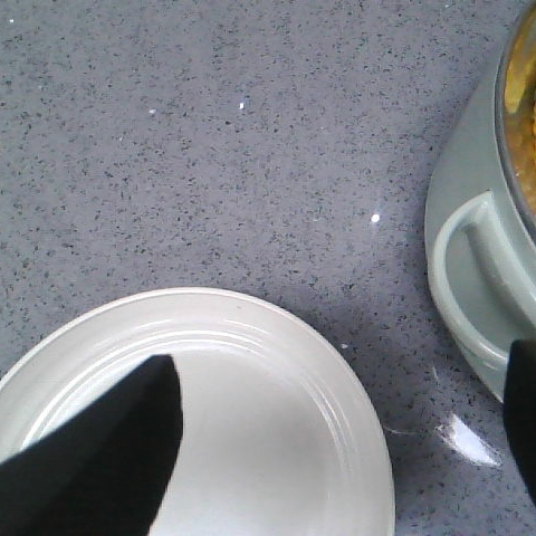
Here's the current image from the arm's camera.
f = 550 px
**Is the white plate found on the right side of the jaws from the camera's view?**
No

**If I want the jaws centered on the white plate vertically in the wrist view, how far up or down do I go?**
12.5cm down

**From the tips of the fingers, how far forward along the approach axis is the white plate?**
Approximately 11.7cm

